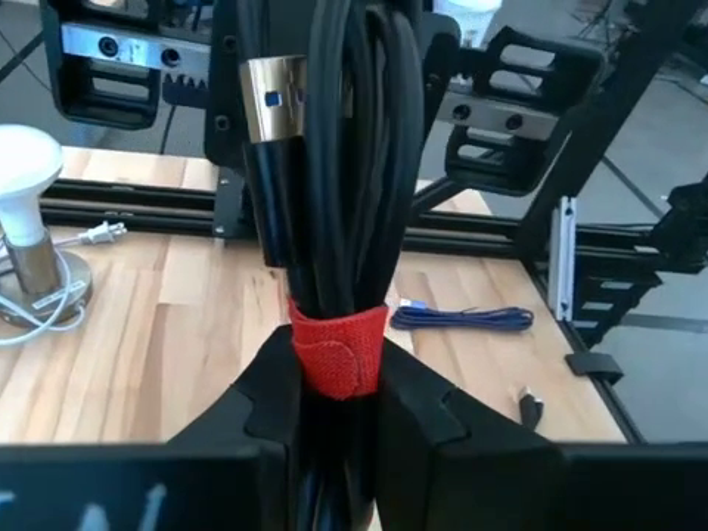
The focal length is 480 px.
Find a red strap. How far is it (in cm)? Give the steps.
Location: (338, 350)
Opposite edges: (294, 348), (381, 355)
Apparent size = sqrt((381 - 294)**2 + (355 - 348)**2) = 87 px
True size ~ 1.5 cm
Depth = focal length * true size / apparent size = 480 * 1.5 / 87 = 8.3 cm
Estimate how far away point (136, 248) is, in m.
0.569
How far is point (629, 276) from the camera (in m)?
0.676
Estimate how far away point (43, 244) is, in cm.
45.3
